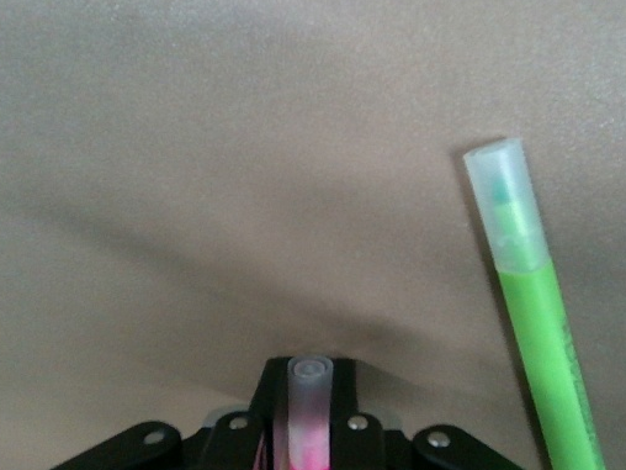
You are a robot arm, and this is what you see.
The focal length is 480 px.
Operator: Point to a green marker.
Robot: (541,344)
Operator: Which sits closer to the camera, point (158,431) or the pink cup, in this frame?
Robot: No pink cup in view.
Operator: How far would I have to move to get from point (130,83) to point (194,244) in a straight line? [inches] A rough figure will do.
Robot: 2 inches.
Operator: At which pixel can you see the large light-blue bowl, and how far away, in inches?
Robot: Not in frame.
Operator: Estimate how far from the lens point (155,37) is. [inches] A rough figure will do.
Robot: 5 inches.
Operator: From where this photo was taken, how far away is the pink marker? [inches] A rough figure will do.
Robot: 6 inches.
